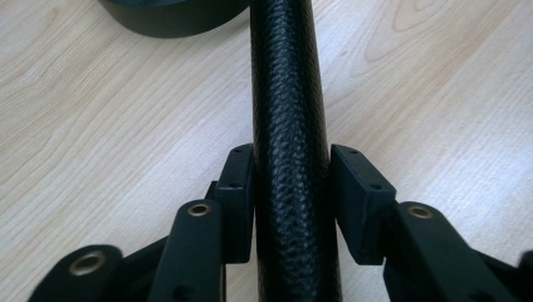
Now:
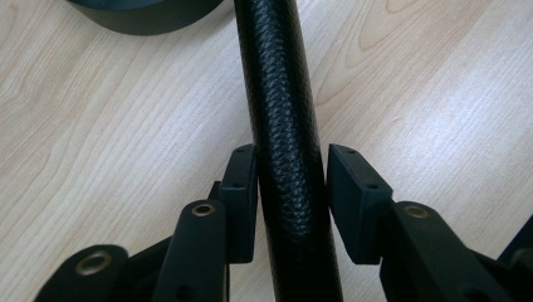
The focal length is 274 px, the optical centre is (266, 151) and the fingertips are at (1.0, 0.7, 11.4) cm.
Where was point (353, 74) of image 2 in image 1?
[358, 84]
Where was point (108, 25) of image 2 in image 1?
[132, 27]
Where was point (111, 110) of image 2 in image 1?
[118, 100]
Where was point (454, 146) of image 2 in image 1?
[464, 160]
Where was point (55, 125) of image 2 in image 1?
[63, 110]
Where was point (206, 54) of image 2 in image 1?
[217, 57]
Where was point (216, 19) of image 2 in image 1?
[231, 28]
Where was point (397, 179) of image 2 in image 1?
[404, 189]
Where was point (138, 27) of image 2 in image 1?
[159, 29]
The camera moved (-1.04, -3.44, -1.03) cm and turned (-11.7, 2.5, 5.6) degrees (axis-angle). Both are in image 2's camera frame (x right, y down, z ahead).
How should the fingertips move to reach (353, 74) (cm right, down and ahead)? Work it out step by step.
Match in image 1: (358, 84)
Lens distortion: small
Without the rotation = (358, 84) rotated by (11.7, -2.5, -5.6) degrees = (341, 13)
Disparity in y = 13 − 74 = -61 px
Pixels from centre = 13 − 151 = -138 px
Depth = (focal length × move down − pixels from centre × move ahead) / disparity = (274 × (-3.44) − (-138) × (-1.03)) / (-61) = (-942.56 − 142.14) / (-61) = -1084.7 / (-61) = 17.8 cm
Right of the camera = (x − centre x) × depth / focal length = (353 − 266) × 17.8 / 274 = 5.7 cm
Down from the camera = (y − centre y) × depth / focal length = (74 − 151) × 17.8 / 274 = -5.0 cm
From the fingertips = (right, down, depth) − fingertips = (5.7, -5.0, 17.8) − (1.0, 0.7, 11.4) = (4.7, -5.7, 6.4) cm
If I closed now, would that point be between the fingertips? no
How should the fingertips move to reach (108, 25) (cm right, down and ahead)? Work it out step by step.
Match in image 1: (132, 27)
Lens distortion: small
Without the rotation = (132, 27) rotated by (11.7, -2.5, -5.6) degrees = (83, -35)
Disparity in y = -35 − 25 = -60 px
Pixels from centre = -35 − 151 = -186 px
Depth = (focal length × move down − pixels from centre × move ahead) / disparity = (274 × (-3.44) − (-186) × (-1.03)) / (-60) = (-942.56 − 191.58) / (-60) = -1134.14 / (-60) = 18.9 cm
Right of the camera ≈ -11.0 cm
Down from the camera ≈ -8.8 cm
From the fingertips = (right, down, depth) − fingertips = (-11.0, -8.8, 18.9) − (1.0, 0.7, 11.4) = (-12.0, -9.5, 7.5) cm
If I closed now, would that point be between the fingertips? no
